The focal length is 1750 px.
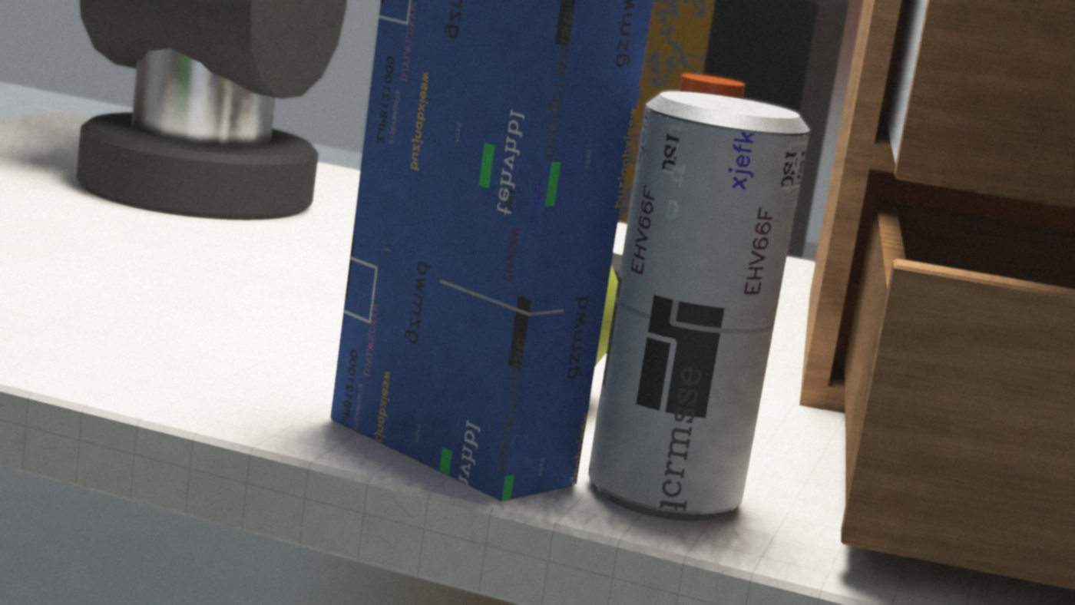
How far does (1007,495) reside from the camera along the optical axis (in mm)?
526

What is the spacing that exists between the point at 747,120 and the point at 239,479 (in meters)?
0.205

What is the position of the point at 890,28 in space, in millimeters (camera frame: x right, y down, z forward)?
(139, -108, 691)

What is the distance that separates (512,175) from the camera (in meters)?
0.550

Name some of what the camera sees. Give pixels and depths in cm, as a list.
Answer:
- can [696,303]: 55.0 cm

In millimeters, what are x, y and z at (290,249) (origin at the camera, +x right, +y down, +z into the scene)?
(-123, -26, 874)

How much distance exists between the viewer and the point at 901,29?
811 millimetres

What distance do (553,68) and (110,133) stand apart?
448mm

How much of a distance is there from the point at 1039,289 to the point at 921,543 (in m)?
0.085

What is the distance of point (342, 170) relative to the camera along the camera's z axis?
111.6 cm

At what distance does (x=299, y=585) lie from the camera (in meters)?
2.264

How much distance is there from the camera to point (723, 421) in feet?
1.845

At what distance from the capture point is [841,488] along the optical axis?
0.629 meters

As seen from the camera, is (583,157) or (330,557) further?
(330,557)

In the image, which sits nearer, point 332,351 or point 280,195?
point 332,351

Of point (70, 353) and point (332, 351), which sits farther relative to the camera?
point (332, 351)

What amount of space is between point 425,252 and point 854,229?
0.210m

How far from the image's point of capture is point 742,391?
22.18 inches
